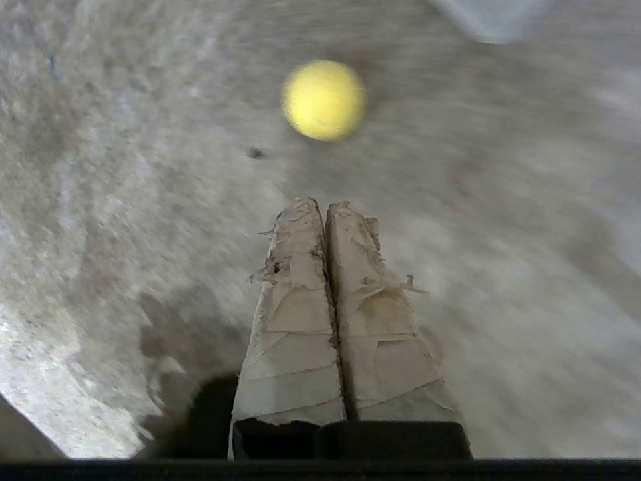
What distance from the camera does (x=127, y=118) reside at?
0.46 meters

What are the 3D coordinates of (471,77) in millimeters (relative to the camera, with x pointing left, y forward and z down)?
(-126, 374, -137)

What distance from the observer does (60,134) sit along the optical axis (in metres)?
0.49

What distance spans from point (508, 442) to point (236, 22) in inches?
21.68

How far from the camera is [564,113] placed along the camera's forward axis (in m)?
0.37

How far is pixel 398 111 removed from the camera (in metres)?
0.40

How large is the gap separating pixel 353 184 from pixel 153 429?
0.54m

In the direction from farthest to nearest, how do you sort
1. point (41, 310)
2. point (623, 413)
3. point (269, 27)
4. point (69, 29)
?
point (41, 310), point (623, 413), point (69, 29), point (269, 27)

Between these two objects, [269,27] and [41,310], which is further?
[41,310]

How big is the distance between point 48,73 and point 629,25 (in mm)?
552

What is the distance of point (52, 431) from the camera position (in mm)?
762

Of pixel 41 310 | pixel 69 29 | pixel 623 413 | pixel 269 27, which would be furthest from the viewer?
pixel 41 310

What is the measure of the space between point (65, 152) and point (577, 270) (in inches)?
22.62

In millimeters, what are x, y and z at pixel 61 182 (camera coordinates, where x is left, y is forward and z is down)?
(328, 519, -74)

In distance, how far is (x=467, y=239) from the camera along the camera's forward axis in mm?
433

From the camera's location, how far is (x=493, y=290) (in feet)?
1.48

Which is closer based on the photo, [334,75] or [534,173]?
[334,75]

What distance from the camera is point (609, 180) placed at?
384 mm

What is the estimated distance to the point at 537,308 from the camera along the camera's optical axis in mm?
447

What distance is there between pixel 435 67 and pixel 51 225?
1.676ft

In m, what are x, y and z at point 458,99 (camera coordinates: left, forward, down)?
(-0.119, 0.384, -0.122)

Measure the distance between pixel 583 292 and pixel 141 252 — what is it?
1.621 ft

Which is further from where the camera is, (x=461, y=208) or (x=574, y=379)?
(x=574, y=379)
